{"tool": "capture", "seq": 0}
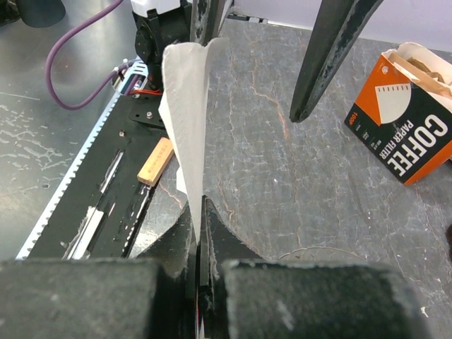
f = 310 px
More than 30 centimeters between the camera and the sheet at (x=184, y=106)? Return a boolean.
false
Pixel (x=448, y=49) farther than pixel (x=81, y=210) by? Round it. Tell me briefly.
Estimated 22 centimeters.
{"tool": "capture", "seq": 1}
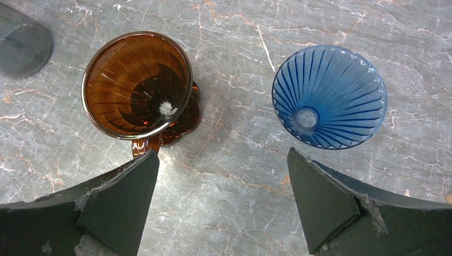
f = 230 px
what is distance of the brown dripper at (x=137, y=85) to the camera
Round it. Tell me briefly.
Maybe 26 centimeters.
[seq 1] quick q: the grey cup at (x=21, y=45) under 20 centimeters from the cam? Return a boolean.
false
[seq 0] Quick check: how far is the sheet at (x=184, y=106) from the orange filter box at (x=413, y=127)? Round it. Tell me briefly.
39 centimeters
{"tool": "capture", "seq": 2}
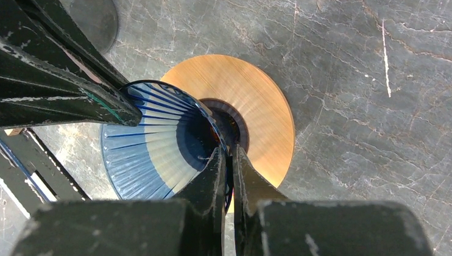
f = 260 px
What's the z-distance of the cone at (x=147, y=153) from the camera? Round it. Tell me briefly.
Roughly 19 centimeters.
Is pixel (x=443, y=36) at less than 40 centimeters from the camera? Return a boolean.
true
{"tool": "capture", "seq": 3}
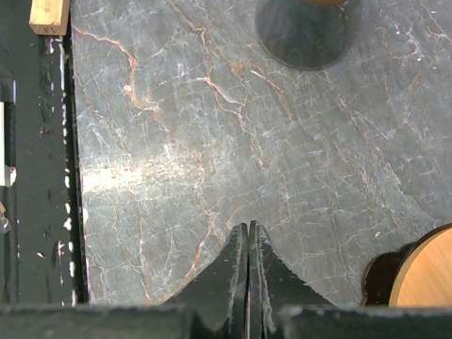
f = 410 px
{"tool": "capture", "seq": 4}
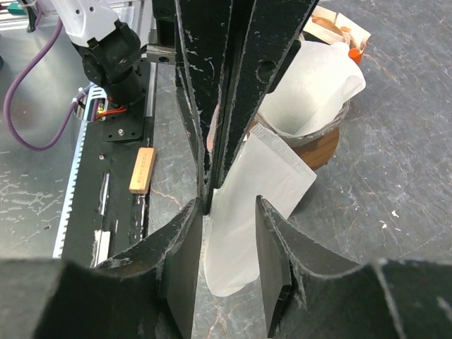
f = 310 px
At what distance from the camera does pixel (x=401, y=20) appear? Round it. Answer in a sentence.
It's 61 centimeters away.
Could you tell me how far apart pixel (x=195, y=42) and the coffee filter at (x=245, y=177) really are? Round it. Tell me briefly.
Just about 7 centimeters.
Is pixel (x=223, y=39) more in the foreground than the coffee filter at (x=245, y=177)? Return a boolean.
true
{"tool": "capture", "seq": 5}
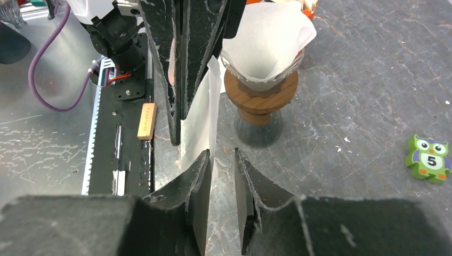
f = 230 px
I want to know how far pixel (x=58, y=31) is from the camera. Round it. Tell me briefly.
39 centimeters, roughly.
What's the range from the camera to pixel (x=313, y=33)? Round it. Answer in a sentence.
The depth is 24 centimeters.
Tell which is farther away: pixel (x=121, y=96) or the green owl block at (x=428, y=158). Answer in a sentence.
Pixel (x=121, y=96), it's more distant.
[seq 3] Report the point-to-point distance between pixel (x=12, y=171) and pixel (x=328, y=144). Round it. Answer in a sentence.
They're about 25 centimeters apart.
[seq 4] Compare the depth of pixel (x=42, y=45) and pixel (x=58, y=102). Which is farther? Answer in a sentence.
I'd go with pixel (x=42, y=45).
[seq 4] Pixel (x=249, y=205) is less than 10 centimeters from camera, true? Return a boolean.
false
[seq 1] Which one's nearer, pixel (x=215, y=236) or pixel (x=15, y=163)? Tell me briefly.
Looks like pixel (x=215, y=236).
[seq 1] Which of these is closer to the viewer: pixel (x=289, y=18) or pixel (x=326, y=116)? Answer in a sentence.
It looks like pixel (x=326, y=116) is nearer.
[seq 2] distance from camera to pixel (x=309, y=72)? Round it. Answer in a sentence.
The depth is 25 centimeters.
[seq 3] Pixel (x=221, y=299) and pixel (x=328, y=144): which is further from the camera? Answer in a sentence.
Pixel (x=328, y=144) is farther.
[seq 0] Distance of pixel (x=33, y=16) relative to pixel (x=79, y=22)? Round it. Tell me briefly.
Best guess: 9 centimeters.
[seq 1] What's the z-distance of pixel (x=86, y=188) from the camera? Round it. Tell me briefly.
Approximately 8 centimeters.
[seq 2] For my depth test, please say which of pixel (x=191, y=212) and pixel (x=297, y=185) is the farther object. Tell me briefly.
Pixel (x=297, y=185), by depth.
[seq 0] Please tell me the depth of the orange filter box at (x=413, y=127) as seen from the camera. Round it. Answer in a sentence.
The camera is 40 centimeters from the orange filter box at (x=413, y=127).
